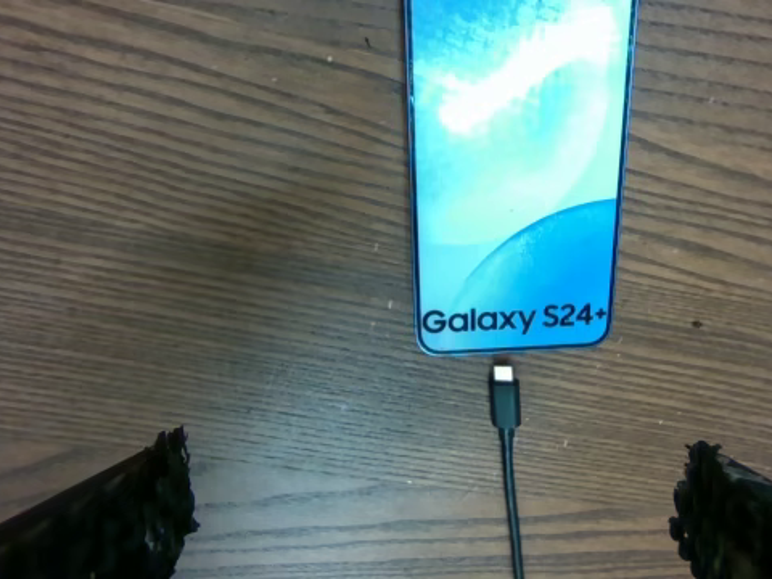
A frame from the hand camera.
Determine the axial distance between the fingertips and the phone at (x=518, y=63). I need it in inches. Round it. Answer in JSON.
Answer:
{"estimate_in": 5}
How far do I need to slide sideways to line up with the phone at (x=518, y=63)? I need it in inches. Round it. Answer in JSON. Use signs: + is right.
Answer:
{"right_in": 1}
